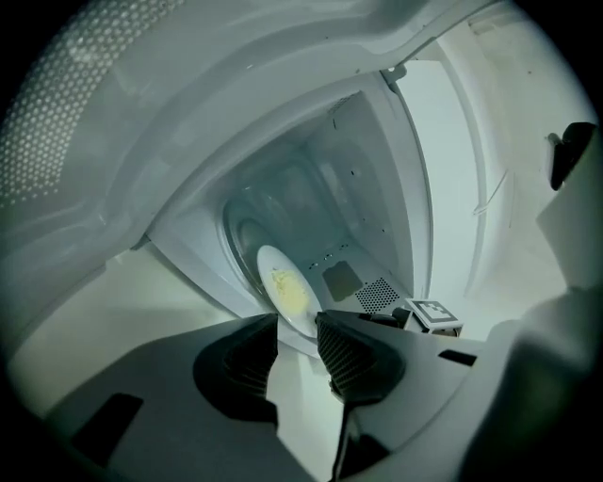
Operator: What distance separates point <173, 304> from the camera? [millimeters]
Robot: 105 mm
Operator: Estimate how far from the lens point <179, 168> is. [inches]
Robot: 2.6 in
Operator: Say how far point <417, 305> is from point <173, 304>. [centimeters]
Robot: 29.2 cm
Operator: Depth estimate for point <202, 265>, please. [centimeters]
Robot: 12.0 cm
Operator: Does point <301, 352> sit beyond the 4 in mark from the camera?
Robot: yes
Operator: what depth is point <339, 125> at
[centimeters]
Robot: 12.6 cm
